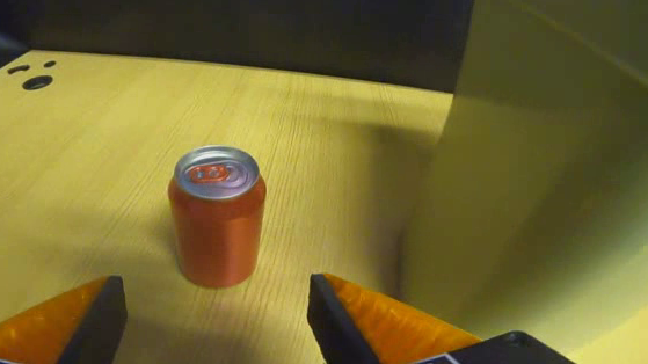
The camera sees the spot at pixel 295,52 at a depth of 21.5 inches.
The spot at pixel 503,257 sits 6.2 inches from the camera.
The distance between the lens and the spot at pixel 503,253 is 6.3 inches.
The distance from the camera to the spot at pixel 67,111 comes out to 16.8 inches.
